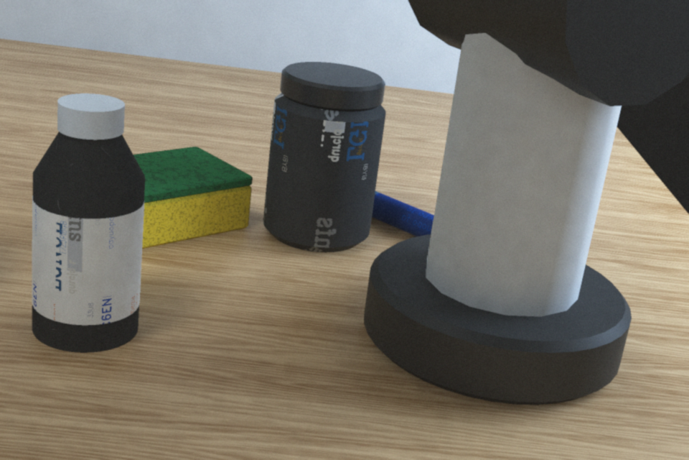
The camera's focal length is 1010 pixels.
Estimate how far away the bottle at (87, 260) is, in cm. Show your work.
Real size ≈ 12.3 cm
Opposite edges: (87, 352), (89, 93)
Size in pixels = √((89 − 87)² + (352 − 93)²) = 259 px
Depth = focal length × real size ÷ size in pixels = 1010 × 12.3 ÷ 259 = 48.0 cm
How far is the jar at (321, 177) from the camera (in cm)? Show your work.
Real size ≈ 11.8 cm
Opposite edges: (314, 250), (334, 63)
Size in pixels = √((334 − 314)² + (250 − 63)²) = 188 px
Depth = focal length × real size ÷ size in pixels = 1010 × 11.8 ÷ 188 = 63.4 cm
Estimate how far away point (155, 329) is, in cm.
51.4
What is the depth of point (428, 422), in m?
0.464
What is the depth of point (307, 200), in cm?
61.2
